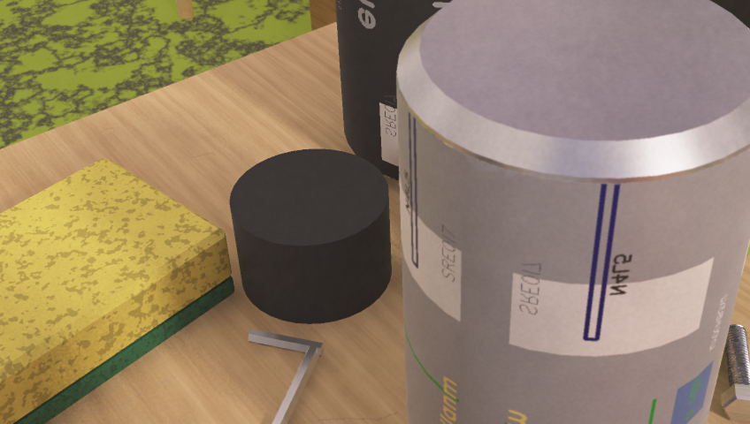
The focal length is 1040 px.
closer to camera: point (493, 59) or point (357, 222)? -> point (493, 59)
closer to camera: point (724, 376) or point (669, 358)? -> point (669, 358)
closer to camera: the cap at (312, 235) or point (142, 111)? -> the cap at (312, 235)
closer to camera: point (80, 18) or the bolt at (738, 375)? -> the bolt at (738, 375)
